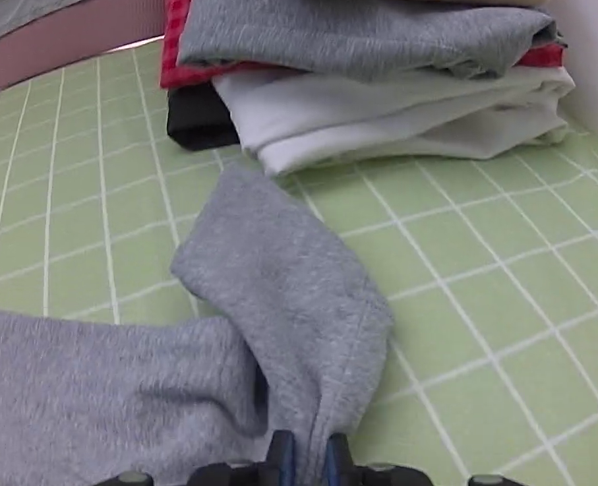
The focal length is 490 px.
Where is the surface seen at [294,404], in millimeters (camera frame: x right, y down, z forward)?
(-2, 50, 148)

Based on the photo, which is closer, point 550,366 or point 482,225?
point 550,366

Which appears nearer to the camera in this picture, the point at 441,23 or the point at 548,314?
the point at 548,314

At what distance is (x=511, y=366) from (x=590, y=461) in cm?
5.6

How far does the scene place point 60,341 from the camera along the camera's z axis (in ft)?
0.618

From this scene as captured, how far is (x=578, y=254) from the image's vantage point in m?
0.247

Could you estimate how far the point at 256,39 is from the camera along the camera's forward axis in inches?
9.78

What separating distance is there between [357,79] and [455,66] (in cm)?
5.6

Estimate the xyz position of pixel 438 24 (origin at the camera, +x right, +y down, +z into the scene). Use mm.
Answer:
(75, -123, 246)

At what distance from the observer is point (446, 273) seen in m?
0.238

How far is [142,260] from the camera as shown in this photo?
0.825 feet

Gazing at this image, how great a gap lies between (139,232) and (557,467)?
0.239m

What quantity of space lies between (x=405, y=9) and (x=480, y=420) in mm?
219

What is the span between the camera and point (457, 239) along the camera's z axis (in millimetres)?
255

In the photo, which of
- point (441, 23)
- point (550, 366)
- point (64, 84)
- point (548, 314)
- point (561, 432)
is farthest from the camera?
point (64, 84)

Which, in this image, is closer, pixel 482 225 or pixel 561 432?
pixel 561 432

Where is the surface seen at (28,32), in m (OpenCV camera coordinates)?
(-0.294, -0.243, 0.449)

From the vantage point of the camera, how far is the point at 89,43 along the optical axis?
0.478 metres

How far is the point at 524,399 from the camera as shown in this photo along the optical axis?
0.185 metres

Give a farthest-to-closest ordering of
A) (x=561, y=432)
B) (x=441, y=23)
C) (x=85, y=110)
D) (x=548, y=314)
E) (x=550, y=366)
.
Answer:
(x=85, y=110), (x=441, y=23), (x=548, y=314), (x=550, y=366), (x=561, y=432)

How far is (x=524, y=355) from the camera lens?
0.660 ft

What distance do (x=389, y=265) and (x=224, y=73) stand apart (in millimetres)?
156

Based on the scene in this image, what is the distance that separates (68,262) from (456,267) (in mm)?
208
